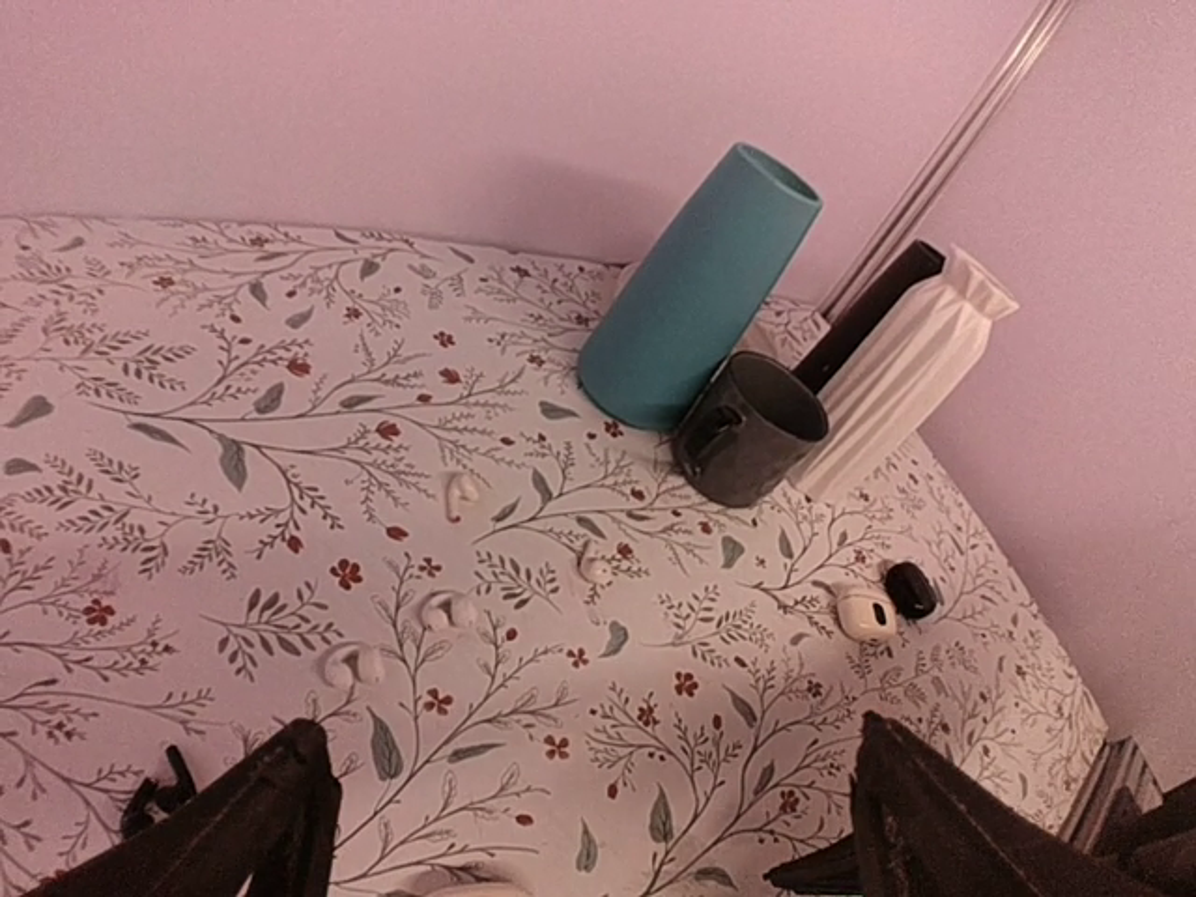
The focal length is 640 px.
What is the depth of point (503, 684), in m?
0.300
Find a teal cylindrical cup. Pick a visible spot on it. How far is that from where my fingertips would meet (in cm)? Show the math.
Where the fingertips would meet: at (593, 761), depth ≈ 9.4 cm
Teal cylindrical cup: at (720, 256), depth ≈ 38.8 cm
Forward = object depth - fingertip depth = 38.8 - 9.4 = 29.4 cm
Right of the fingertips ≈ 8.1 cm
Down from the fingertips ≈ -16.8 cm
Distance = sqrt(forward^2 + right^2 + down^2) = sqrt(29.4^2 + 8.1^2 + (-16.8)^2) = 34.8 cm
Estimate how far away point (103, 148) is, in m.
0.343
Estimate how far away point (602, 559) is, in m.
0.386
